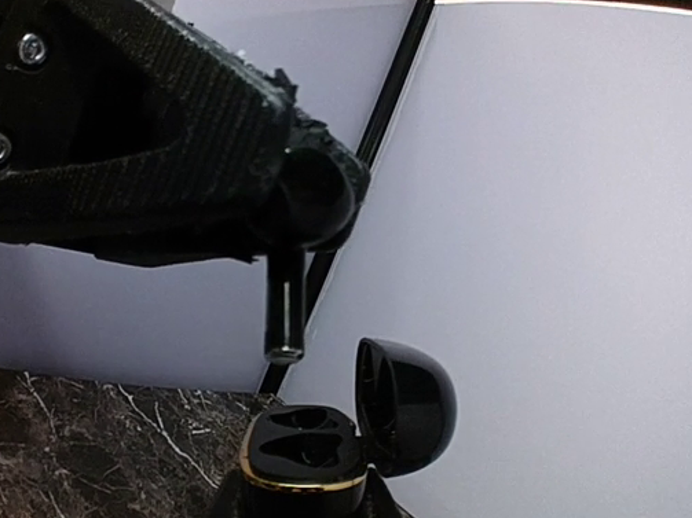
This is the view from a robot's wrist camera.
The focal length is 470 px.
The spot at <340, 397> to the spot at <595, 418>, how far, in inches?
18.8 inches.

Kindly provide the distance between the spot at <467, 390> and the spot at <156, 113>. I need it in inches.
28.0 inches.

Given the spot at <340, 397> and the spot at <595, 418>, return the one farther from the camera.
The spot at <340, 397>.

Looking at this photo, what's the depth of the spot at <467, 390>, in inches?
28.5 inches.

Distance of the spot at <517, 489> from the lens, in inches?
24.4 inches.

